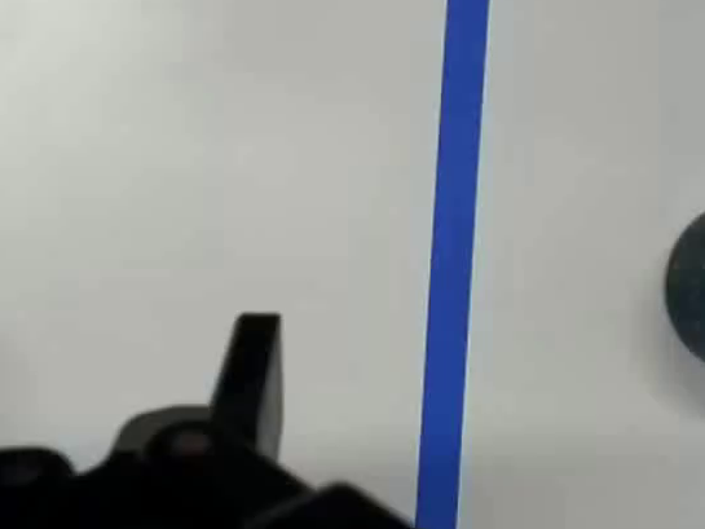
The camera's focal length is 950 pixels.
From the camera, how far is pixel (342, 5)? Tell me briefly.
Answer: Pixel (342, 5) sits 46.4 centimeters from the camera.
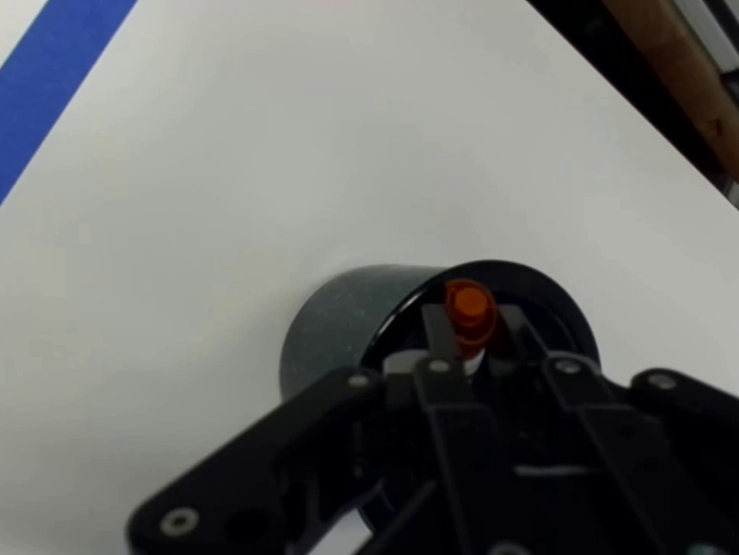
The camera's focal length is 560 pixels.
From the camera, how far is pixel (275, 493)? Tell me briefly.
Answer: Pixel (275, 493) sits 8.9 centimeters from the camera.
